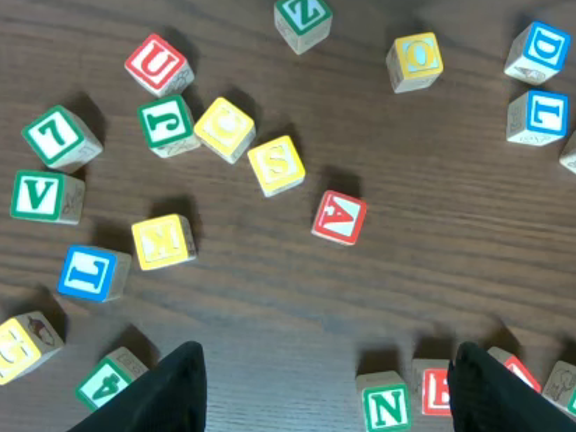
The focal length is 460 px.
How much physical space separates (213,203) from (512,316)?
232mm

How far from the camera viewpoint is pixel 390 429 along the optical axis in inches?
11.27

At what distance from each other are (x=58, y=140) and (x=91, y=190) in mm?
42

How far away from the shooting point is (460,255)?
325mm

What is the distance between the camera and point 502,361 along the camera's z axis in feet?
0.963

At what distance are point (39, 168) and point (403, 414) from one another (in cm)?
29.6

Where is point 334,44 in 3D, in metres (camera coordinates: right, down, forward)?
(0.036, -0.129, 0.337)

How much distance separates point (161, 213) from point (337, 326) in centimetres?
14.7

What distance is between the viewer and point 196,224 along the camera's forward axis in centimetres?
32.6

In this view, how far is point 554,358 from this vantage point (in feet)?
1.047

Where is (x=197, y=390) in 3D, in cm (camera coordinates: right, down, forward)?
(-1.8, 3.5, 9.3)

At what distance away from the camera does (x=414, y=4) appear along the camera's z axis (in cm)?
34.0

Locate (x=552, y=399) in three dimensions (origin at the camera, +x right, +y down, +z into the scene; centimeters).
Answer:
(18.6, 12.9, 30.4)

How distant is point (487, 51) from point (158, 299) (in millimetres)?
306

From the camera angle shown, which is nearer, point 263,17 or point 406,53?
point 406,53

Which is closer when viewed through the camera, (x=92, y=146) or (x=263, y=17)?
(x=92, y=146)

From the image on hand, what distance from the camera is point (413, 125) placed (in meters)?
0.332

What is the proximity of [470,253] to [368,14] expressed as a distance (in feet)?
0.642

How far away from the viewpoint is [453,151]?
0.331 metres

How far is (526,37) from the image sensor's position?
309mm
